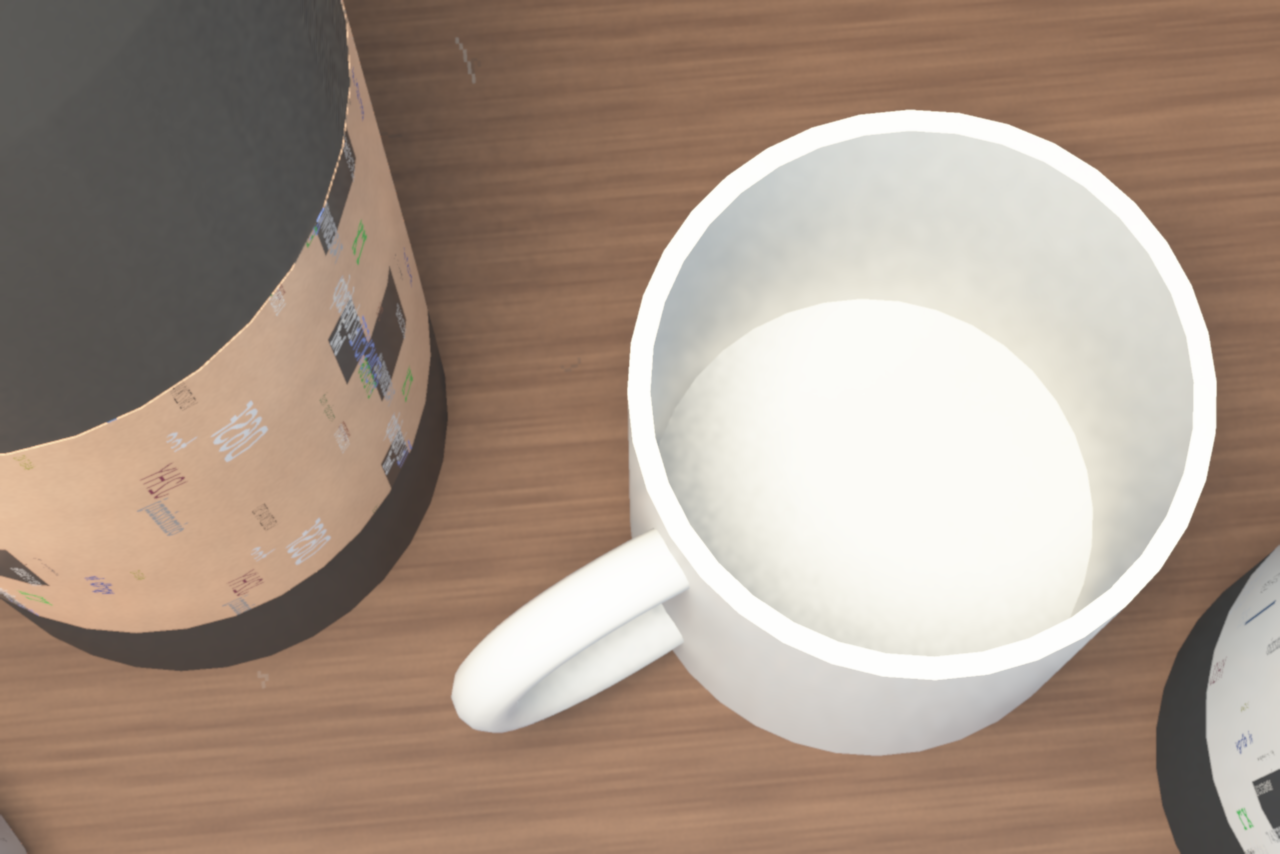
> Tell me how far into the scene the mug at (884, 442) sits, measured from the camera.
43.9 centimeters
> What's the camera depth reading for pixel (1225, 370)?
44.6 centimeters
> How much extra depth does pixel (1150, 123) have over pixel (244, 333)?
16.9 centimeters
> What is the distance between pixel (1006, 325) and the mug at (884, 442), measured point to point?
2.9 centimeters
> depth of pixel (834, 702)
37.9 centimeters
